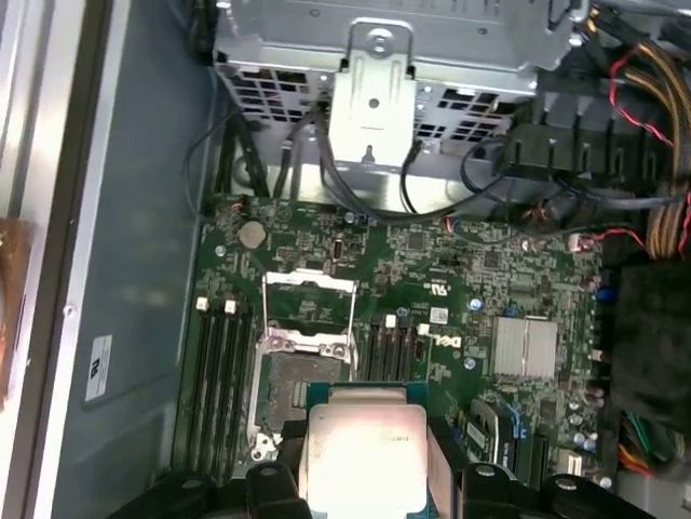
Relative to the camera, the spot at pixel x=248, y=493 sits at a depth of 97 mm.
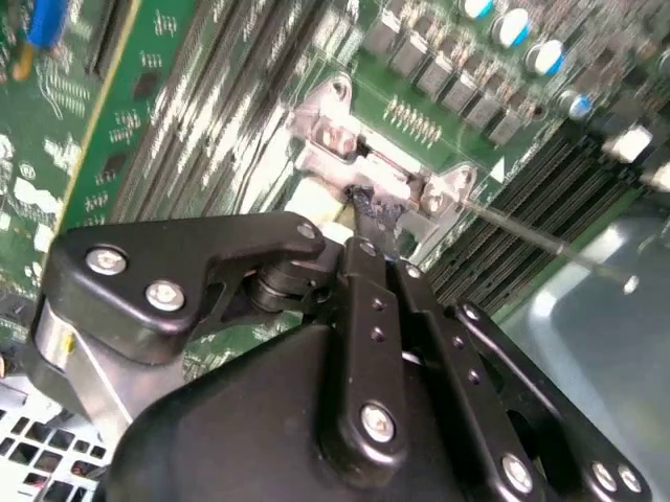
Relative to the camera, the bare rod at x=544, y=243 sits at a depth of 167 mm.
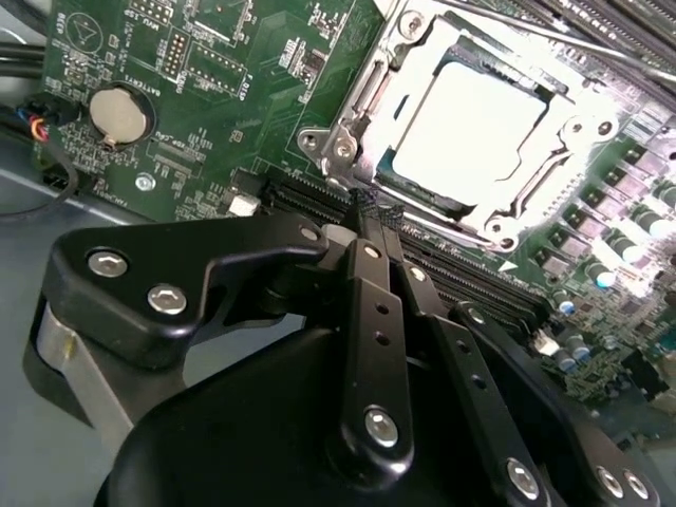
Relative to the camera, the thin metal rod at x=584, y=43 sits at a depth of 138 mm.
